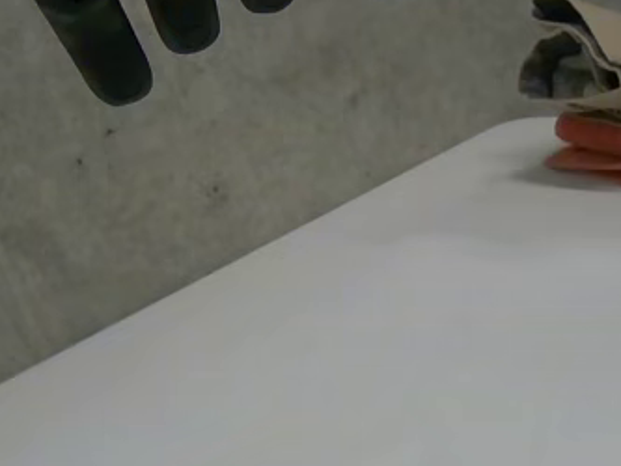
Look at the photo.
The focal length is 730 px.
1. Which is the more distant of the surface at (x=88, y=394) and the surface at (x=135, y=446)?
the surface at (x=88, y=394)
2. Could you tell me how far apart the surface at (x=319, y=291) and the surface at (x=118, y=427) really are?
19.5 centimeters
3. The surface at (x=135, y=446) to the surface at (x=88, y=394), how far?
12.1 centimeters
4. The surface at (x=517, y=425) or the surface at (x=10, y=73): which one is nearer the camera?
the surface at (x=517, y=425)
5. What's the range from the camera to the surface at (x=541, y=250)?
54.9 centimeters
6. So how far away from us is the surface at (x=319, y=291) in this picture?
62.3 centimeters
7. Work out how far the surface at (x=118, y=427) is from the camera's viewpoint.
51.4 centimeters
